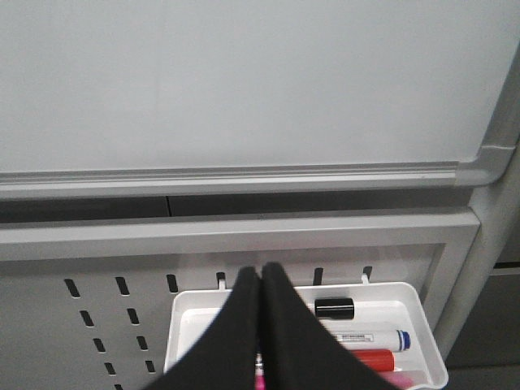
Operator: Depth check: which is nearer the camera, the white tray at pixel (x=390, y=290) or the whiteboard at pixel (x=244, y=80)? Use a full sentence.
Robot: Measured from the camera, the closer of the white tray at pixel (x=390, y=290) and the whiteboard at pixel (x=244, y=80) is the whiteboard.
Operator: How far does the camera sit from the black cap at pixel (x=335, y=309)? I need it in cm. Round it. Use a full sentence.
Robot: Measured from the camera, the black cap at pixel (x=335, y=309) is 33 cm away.
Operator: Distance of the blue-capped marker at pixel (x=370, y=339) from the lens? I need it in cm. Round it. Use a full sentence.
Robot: The blue-capped marker at pixel (x=370, y=339) has a depth from the camera of 31 cm.
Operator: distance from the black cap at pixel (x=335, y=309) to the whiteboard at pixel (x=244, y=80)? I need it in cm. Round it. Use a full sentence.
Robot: distance from the black cap at pixel (x=335, y=309) to the whiteboard at pixel (x=244, y=80) is roughly 21 cm
